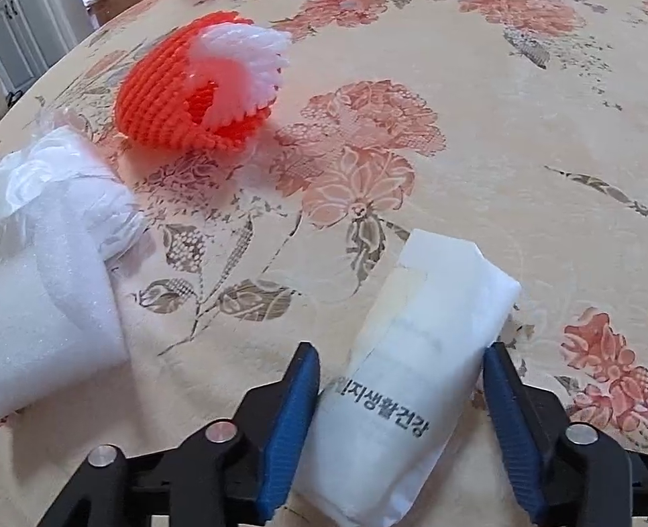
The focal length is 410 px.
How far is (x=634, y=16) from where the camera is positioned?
10.48 inches

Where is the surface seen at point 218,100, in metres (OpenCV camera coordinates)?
(-0.053, -0.076, 0.182)

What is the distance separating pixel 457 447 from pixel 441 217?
9.4cm

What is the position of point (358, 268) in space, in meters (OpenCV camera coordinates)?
(0.014, 0.002, 0.162)

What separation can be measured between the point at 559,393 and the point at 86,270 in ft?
0.593

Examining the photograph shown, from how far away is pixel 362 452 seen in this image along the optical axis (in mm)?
100

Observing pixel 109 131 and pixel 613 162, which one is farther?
pixel 109 131

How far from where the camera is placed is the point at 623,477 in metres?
0.052

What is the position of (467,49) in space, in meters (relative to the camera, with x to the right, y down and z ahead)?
(0.095, -0.150, 0.247)

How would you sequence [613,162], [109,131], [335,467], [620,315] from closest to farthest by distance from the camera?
1. [335,467]
2. [620,315]
3. [613,162]
4. [109,131]

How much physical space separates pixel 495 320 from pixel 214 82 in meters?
0.158

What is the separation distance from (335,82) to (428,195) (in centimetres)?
11.6

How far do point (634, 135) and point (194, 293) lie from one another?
24.2 cm

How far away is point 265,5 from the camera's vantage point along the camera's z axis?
366 mm

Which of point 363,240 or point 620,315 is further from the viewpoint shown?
point 363,240

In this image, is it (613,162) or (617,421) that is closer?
(617,421)

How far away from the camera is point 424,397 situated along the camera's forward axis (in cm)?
10.4

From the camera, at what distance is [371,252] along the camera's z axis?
16.5 centimetres

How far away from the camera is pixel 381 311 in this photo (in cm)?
12.3

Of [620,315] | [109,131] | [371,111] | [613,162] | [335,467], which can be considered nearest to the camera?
[335,467]

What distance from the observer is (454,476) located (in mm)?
110

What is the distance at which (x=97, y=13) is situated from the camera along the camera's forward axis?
2.928m

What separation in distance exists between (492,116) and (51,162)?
0.226 m
